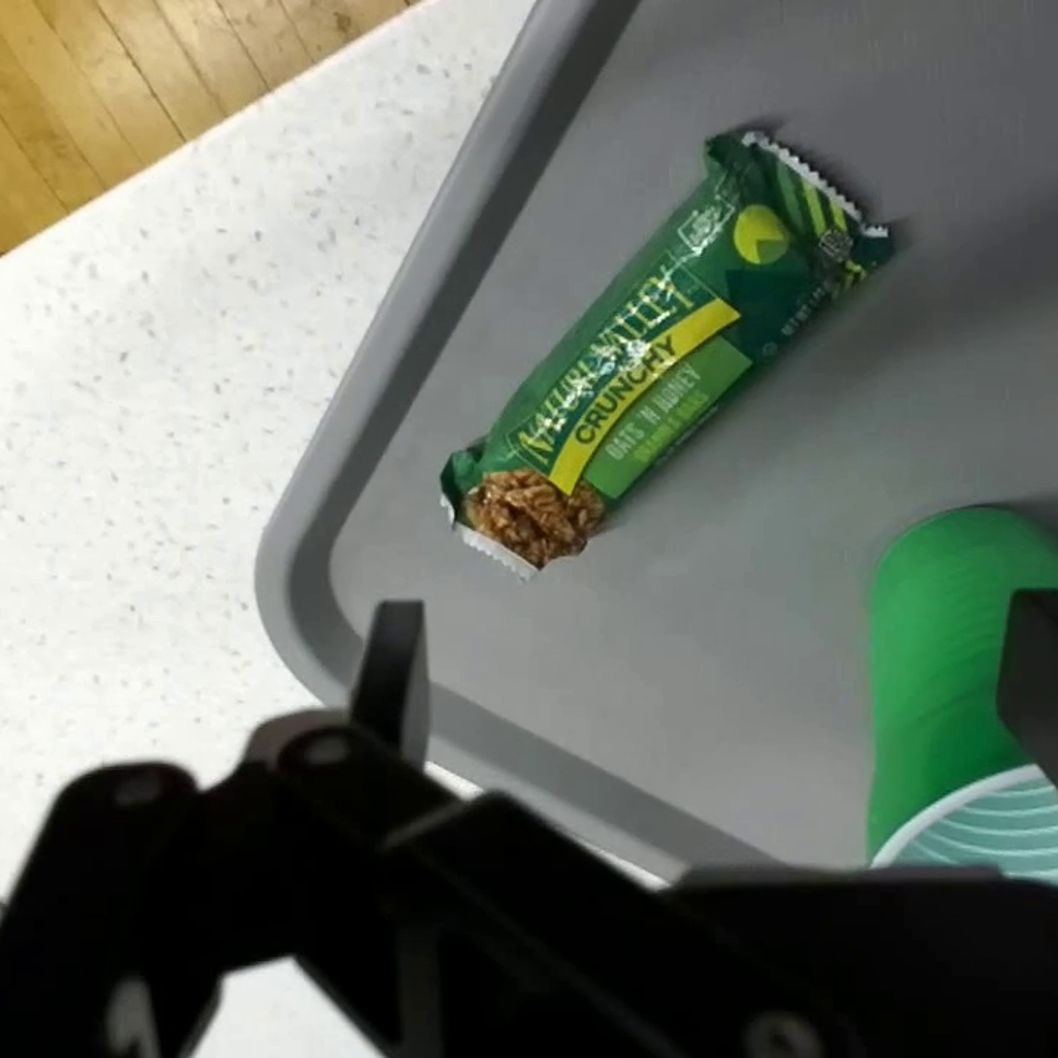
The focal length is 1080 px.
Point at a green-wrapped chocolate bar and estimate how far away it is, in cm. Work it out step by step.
Pixel: (761, 252)
Edge pixels: (500, 561), (818, 175)
Size in the image = √((818 - 500)² + (561 - 175)²) = 500 px
Physical size ≈ 12.9 cm
Depth = focal length × physical size / size in the image = 1080 × 12.9 / 500 = 27.9 cm
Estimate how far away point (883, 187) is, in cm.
26.4
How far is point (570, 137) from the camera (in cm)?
26.9
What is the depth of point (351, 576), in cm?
35.2
